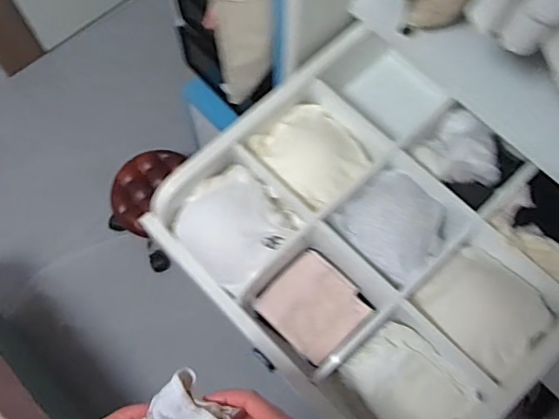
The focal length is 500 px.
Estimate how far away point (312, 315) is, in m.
0.60
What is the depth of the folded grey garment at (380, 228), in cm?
61.9
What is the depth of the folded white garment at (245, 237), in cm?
61.9
